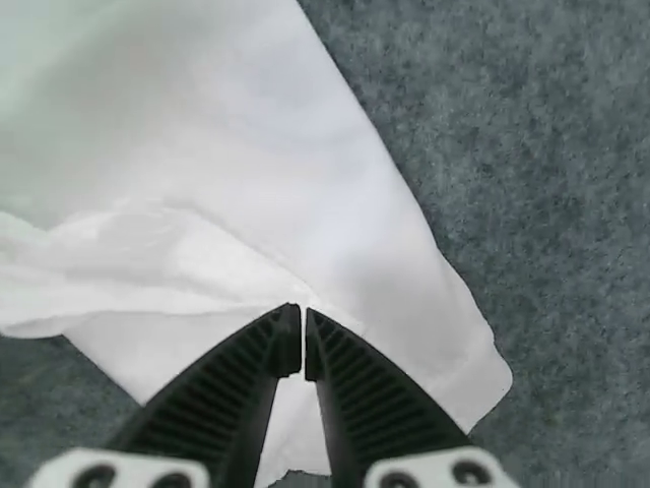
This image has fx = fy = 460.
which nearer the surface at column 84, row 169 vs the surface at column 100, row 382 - the surface at column 84, row 169
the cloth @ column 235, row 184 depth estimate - 16.3 cm
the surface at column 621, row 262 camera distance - 20.0 cm
